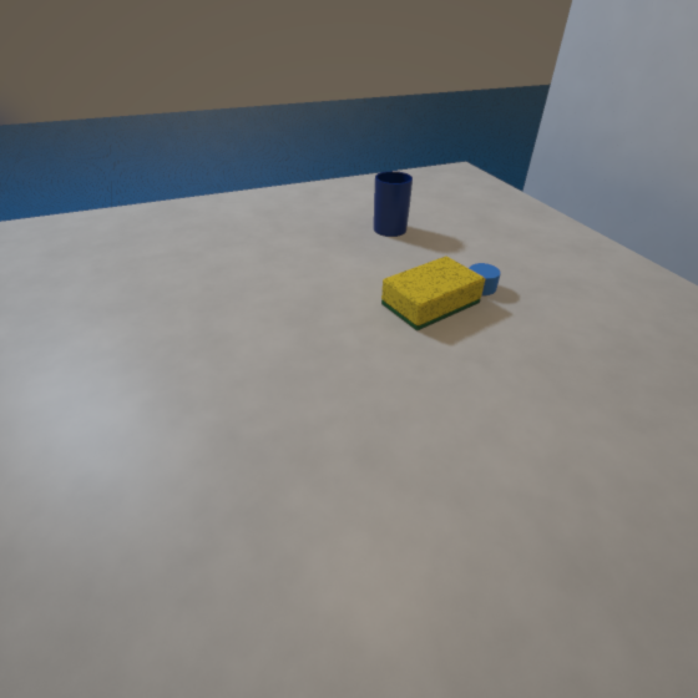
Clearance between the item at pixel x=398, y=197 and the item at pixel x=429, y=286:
126 millimetres
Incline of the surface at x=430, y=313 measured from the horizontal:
89 degrees
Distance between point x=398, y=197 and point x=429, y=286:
190 millimetres
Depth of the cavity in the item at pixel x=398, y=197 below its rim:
73 millimetres
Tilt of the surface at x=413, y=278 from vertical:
90 degrees
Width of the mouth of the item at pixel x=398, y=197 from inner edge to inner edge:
46 millimetres
